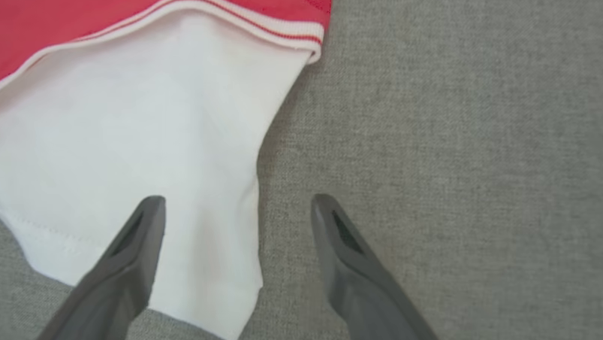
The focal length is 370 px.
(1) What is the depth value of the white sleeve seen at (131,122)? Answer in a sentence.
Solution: The distance between the lens and the white sleeve seen at (131,122) is 13.1 cm.
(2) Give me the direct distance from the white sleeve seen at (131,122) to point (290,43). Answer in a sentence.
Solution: The distance separating the white sleeve seen at (131,122) and point (290,43) is roughly 6.5 cm.
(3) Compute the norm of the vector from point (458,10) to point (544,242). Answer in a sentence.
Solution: The Euclidean distance from point (458,10) to point (544,242) measures 8.8 cm.
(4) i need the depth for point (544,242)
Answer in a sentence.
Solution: The camera is separated from point (544,242) by 12.6 cm.
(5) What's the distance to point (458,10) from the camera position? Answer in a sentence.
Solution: The z-distance from the camera to point (458,10) is 14.8 cm.
